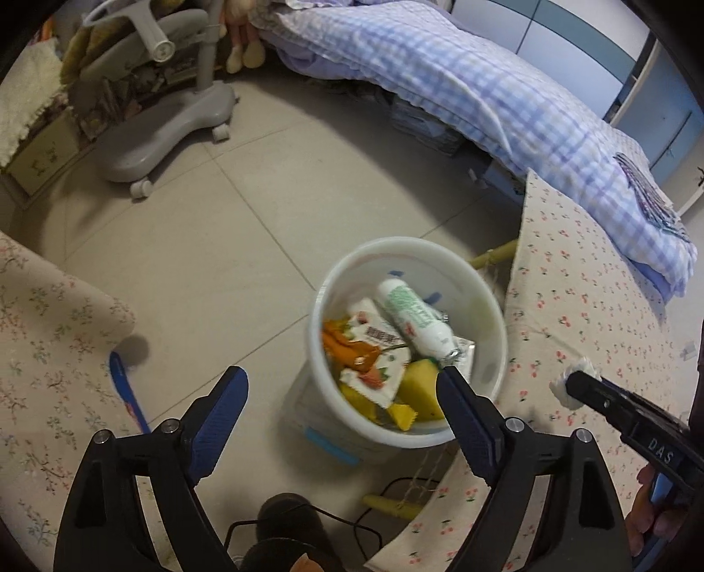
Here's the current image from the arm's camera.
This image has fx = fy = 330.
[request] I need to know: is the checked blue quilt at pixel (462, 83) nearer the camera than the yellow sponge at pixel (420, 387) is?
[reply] No
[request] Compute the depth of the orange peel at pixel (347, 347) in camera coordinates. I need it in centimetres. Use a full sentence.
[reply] From the viewpoint of this photo, the orange peel at pixel (347, 347) is 24.9cm away.
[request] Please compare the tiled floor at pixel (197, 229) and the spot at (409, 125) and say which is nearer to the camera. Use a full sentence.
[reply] Between the spot at (409, 125) and the tiled floor at pixel (197, 229), the nearer to the camera turns out to be the tiled floor at pixel (197, 229).
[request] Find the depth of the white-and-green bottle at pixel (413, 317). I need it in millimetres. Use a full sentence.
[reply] The estimated depth of the white-and-green bottle at pixel (413, 317) from the camera is 248mm.
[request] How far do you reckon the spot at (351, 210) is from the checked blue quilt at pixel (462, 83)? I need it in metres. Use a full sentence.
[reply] A string stretched from the spot at (351, 210) to the checked blue quilt at pixel (462, 83) would measure 0.419m.
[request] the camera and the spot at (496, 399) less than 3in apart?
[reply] No
